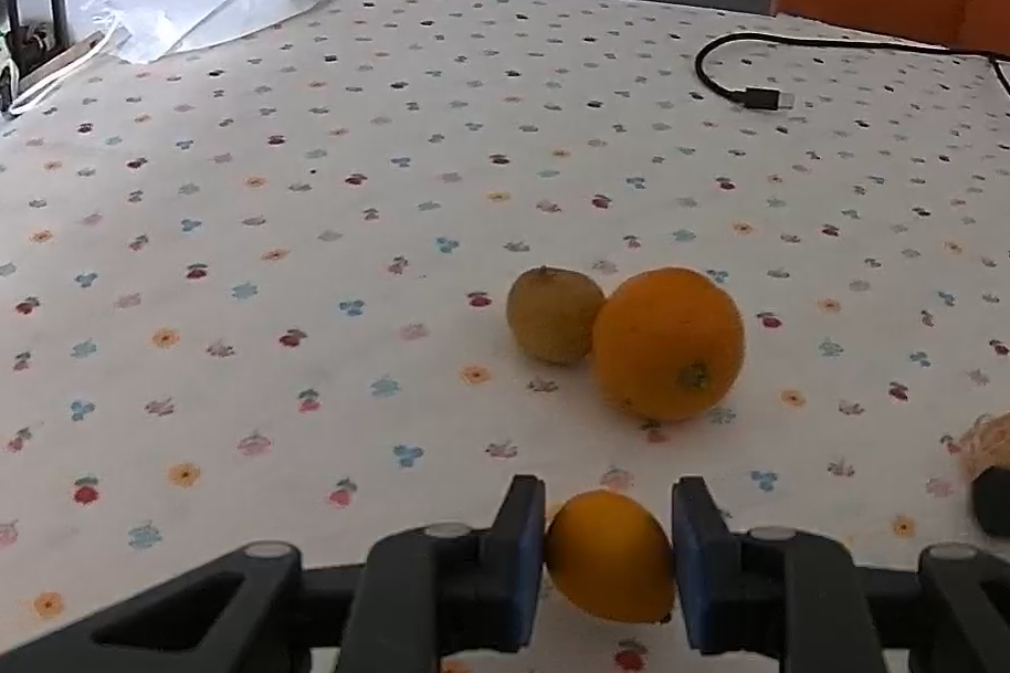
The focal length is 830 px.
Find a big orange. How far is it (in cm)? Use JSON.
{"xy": [669, 344], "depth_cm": 19.8}
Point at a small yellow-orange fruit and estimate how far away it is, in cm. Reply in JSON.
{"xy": [610, 556], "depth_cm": 12.8}
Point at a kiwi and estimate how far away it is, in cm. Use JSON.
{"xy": [555, 314], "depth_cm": 21.8}
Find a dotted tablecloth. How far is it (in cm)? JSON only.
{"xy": [182, 283], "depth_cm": 22.7}
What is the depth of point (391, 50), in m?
0.389
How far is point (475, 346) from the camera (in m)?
0.229
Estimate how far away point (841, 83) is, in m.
0.452
